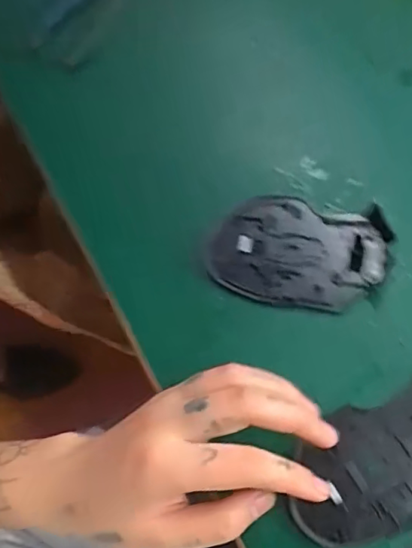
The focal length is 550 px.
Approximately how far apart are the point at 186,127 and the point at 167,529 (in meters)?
0.853

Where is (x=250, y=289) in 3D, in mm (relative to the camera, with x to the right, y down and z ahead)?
(30, 13, 349)

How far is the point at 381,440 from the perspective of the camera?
11.37 inches

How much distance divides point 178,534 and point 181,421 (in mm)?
56

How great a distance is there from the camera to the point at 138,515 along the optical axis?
261 millimetres

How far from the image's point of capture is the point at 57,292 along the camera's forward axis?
70.8 cm

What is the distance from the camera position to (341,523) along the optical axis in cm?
27.5

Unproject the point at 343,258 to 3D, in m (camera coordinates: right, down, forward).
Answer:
(0.088, -0.007, 0.344)

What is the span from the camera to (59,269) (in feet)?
2.308

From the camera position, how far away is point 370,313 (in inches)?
12.85

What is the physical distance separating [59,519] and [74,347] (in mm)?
844

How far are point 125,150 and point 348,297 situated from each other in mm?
674

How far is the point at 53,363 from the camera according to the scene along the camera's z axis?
113.0cm

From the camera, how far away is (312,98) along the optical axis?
35.65 inches

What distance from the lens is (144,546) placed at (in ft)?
0.867

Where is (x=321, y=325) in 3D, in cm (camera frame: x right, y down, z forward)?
(7.2, 3.4, 32.9)
